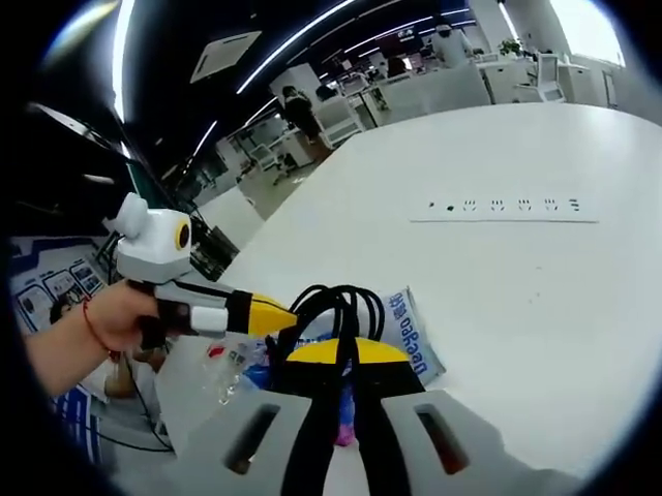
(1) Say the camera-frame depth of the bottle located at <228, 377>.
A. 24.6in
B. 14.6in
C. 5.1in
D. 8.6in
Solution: D.
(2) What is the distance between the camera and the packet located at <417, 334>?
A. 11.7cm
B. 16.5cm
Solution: B.
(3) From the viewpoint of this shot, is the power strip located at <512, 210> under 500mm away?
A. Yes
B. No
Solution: A.
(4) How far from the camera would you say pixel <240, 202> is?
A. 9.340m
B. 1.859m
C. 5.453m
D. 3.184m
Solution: B.
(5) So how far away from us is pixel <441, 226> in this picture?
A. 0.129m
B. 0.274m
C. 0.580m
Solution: B.
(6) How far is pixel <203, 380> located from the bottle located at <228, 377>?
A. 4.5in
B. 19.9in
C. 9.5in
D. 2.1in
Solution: A.
